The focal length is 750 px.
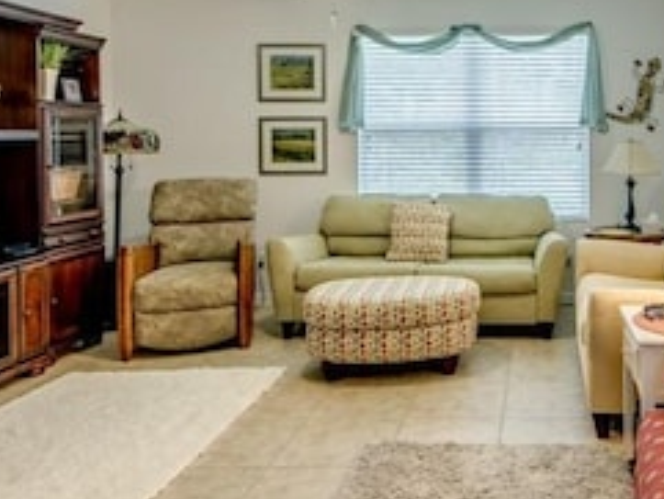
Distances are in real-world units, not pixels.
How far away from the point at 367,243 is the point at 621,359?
8.79ft

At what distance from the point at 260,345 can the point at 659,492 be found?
3606 mm

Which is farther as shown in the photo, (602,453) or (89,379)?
(89,379)

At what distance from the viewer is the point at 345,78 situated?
230 inches

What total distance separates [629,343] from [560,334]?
86.1 inches

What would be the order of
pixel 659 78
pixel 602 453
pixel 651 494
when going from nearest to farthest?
pixel 651 494
pixel 602 453
pixel 659 78

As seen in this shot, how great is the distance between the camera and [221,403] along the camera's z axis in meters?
4.10

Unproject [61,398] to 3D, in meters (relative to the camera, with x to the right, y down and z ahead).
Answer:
(-1.25, 0.69, 4.38)

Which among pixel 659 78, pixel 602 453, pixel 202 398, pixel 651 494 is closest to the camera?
pixel 651 494

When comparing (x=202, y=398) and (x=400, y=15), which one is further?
(x=400, y=15)

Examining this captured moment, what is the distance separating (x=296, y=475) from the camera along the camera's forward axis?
3230 mm

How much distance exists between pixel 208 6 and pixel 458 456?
165 inches

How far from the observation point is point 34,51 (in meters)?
4.71

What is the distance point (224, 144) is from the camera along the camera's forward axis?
6.20 metres

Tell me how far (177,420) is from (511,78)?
10.9 ft

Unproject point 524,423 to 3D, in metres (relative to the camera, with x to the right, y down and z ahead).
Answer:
(0.89, 0.78, 3.49)

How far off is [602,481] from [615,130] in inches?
130

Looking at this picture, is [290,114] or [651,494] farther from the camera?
[290,114]

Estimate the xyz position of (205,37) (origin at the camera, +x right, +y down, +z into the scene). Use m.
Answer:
(-0.93, -1.66, 6.08)

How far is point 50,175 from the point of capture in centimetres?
496

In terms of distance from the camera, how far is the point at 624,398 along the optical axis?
3.09 metres

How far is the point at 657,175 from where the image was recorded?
5139mm

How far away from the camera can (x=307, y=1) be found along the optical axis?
5840 millimetres
